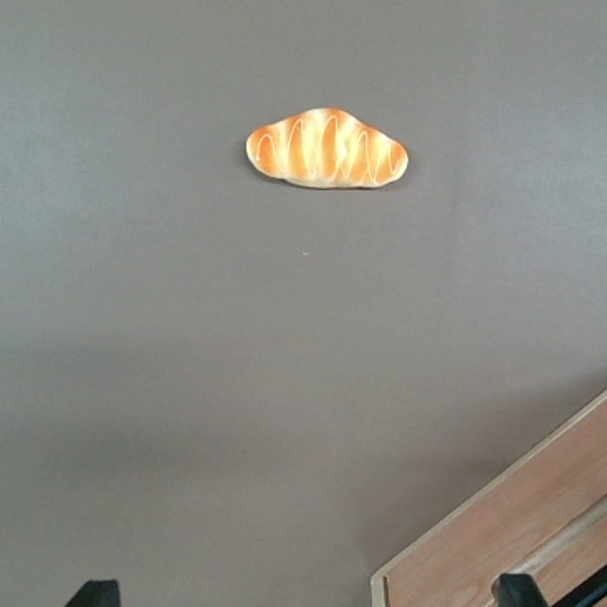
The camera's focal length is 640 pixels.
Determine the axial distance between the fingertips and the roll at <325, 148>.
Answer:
41.6 cm.
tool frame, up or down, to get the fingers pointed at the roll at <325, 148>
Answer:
Up.
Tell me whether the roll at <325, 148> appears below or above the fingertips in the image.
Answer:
Above.
